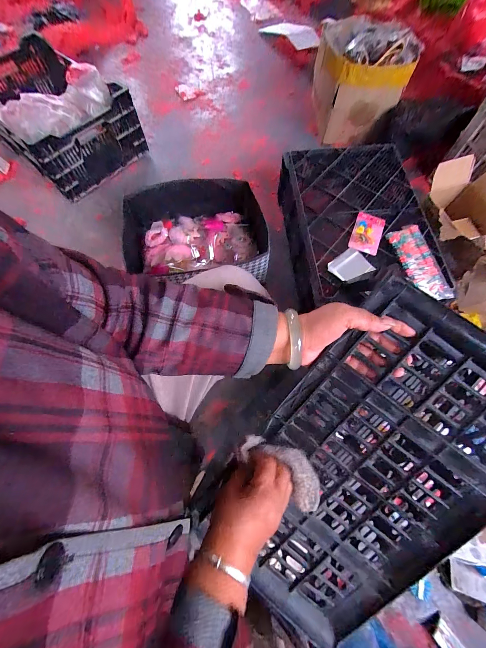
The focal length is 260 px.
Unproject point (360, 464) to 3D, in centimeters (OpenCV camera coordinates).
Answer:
(15.3, 18.2, 34.2)

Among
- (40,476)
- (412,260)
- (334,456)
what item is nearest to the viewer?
(40,476)

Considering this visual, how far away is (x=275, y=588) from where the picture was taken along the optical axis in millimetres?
379

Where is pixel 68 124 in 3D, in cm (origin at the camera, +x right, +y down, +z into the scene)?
(-62.8, -71.7, 94.5)

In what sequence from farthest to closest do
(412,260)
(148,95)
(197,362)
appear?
(148,95) → (412,260) → (197,362)

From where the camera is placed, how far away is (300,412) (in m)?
0.348

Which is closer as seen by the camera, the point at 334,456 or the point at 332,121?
the point at 334,456

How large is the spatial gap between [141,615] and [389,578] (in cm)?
35.2

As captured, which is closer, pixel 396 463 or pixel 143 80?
pixel 396 463

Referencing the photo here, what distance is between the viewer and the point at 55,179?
3.254 ft

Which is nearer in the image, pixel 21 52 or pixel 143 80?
pixel 21 52

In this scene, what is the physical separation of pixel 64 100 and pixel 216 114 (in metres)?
0.635

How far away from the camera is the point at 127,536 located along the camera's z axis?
174 mm

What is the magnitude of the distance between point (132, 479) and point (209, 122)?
1534 millimetres

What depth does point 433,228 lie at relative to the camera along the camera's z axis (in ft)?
2.574

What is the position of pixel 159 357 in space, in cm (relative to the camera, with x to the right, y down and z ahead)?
(-9.2, 3.7, 29.1)

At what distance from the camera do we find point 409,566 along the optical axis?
0.342 meters

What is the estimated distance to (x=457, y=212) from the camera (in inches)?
37.17

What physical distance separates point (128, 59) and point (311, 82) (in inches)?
46.37

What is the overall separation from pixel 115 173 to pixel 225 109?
0.622 meters

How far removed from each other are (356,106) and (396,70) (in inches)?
5.74

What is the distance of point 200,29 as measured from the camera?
4.992 ft

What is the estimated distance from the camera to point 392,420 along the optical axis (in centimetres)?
32.6
